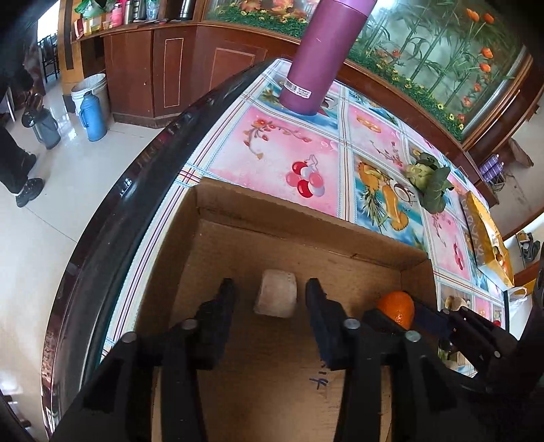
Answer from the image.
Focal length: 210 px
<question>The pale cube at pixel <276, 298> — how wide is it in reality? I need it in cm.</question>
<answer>About 2.2 centimeters across.</answer>
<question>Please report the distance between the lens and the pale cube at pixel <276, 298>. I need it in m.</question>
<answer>0.109 meters or so.</answer>
